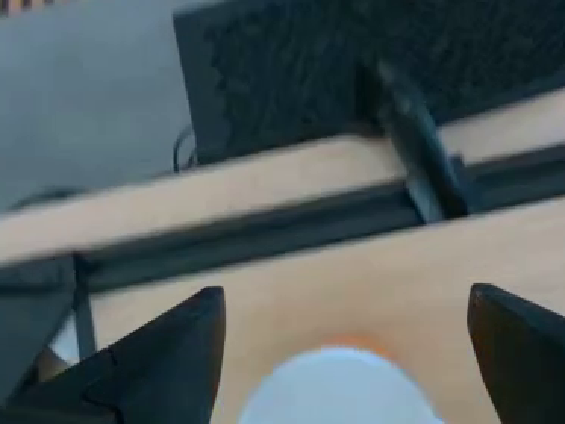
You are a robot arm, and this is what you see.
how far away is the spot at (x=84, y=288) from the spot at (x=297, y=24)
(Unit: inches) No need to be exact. Close to 17 in.
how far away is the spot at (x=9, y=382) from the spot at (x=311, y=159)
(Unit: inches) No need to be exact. Close to 7 in.
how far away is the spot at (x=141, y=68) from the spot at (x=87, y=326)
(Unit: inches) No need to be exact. Close to 46 in.
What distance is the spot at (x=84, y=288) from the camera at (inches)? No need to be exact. The camera is 9 in from the spot at (x=84, y=288).
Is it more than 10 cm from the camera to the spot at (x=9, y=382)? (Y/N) Y
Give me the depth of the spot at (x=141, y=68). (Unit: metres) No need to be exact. Somewhere near 1.27 m.
